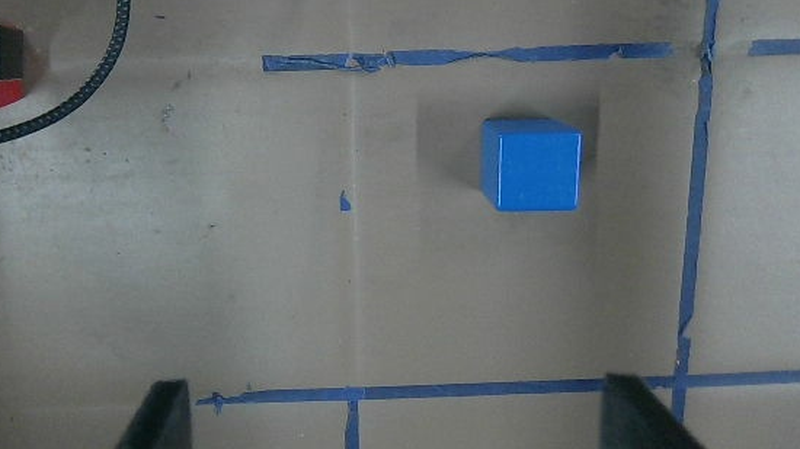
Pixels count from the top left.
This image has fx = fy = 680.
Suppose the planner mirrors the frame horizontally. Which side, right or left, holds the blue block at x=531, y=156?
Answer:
Left
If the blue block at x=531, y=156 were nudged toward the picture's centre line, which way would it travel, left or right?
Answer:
Left
